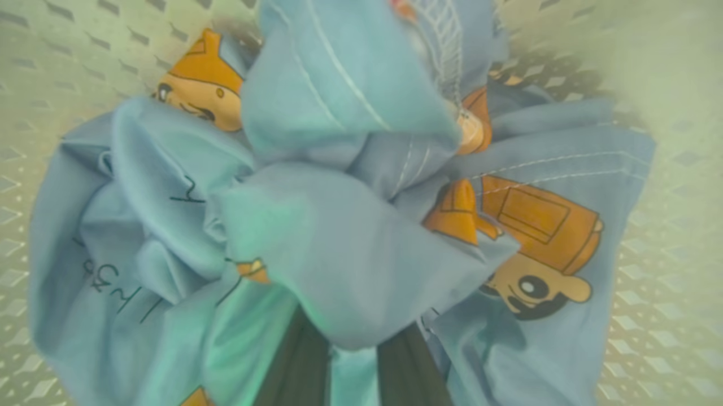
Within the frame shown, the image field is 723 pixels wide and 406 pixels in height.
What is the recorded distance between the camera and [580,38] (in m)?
0.09

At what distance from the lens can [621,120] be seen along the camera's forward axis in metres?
0.10

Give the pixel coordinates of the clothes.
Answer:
[339, 242]

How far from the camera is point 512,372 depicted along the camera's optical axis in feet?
0.31

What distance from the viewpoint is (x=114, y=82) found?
0.11 metres

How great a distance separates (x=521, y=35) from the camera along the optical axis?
99 millimetres

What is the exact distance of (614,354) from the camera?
0.13 meters

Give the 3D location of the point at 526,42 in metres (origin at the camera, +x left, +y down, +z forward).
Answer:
(-0.062, -0.065, 0.101)

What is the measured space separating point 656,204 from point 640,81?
5.0cm

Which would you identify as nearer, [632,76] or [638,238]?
[632,76]

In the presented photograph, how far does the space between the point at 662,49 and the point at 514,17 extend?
0.05 meters

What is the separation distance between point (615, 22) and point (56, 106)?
0.21 metres

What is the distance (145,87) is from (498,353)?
17.7 centimetres

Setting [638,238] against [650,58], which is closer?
[650,58]

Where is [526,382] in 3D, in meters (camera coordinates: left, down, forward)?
(-0.059, 0.059, 0.096)

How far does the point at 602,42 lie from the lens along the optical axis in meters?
0.09

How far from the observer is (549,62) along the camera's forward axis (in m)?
0.11
